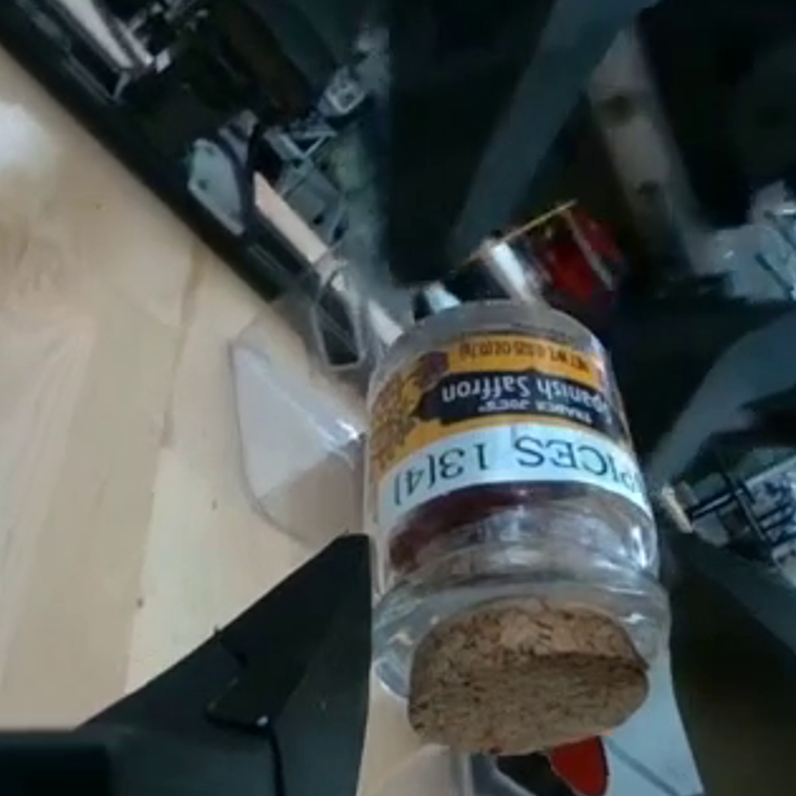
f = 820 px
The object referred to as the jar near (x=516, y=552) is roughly 0.058 m long.
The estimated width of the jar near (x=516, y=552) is 0.035 m.
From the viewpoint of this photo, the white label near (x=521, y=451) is 0.101 m away.
